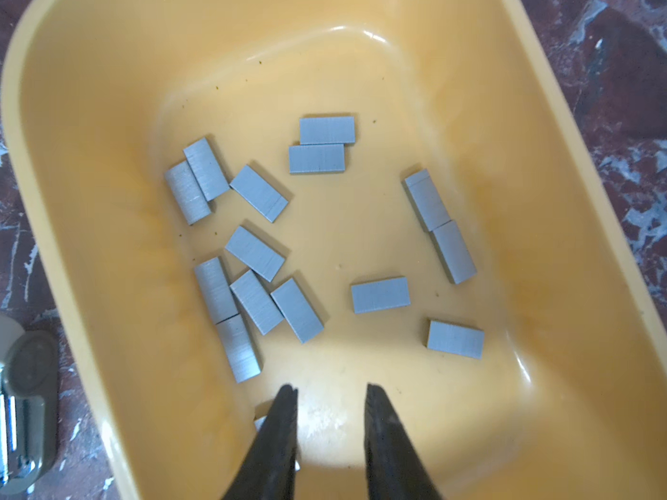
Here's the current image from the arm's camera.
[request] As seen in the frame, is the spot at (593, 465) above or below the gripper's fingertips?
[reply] below
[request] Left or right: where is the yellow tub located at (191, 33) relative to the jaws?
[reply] left
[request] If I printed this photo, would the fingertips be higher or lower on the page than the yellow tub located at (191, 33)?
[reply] lower
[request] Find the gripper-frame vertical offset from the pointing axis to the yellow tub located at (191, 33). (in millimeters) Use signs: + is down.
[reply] -91
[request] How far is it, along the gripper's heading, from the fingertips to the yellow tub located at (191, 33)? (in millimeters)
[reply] 97
